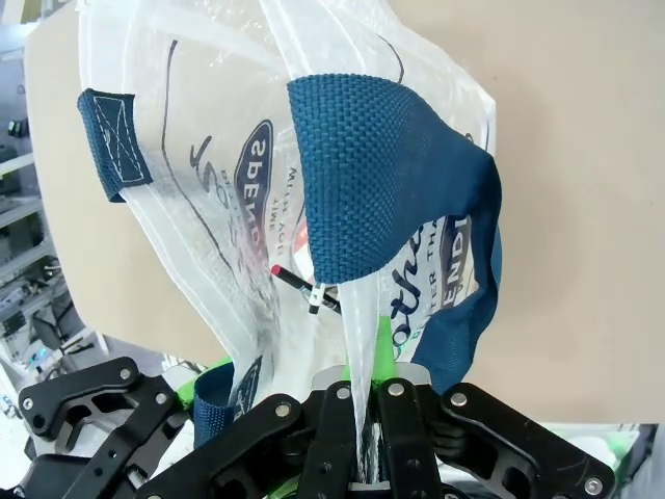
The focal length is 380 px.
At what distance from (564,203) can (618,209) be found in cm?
6.0

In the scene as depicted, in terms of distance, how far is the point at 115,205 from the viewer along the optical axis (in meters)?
0.462

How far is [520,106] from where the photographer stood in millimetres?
283

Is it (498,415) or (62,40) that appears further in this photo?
(62,40)

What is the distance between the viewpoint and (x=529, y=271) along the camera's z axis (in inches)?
13.00

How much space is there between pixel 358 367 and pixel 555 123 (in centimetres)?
29.2

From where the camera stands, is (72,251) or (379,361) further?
(72,251)

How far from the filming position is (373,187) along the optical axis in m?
0.086

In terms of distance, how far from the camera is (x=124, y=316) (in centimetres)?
52.7

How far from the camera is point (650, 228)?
0.279 m

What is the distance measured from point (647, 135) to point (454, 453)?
34.4cm

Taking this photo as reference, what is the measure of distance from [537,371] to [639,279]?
150mm

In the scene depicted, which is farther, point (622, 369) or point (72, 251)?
point (72, 251)

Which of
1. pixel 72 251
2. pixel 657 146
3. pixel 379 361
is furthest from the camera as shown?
pixel 72 251

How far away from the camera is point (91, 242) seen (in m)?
0.499

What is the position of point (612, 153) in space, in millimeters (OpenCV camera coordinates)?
(249, -93, 270)

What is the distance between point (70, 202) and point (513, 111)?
2.016 ft

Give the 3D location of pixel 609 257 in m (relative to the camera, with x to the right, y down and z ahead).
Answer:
(0.264, 0.002, 0.301)

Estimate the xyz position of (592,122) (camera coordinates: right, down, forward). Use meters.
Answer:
(0.226, -0.119, 0.267)

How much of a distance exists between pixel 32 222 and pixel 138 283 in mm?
2065

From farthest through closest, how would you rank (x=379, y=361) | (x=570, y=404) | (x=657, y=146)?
(x=570, y=404) > (x=657, y=146) > (x=379, y=361)

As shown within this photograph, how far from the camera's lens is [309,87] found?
76mm

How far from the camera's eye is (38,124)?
46.1cm
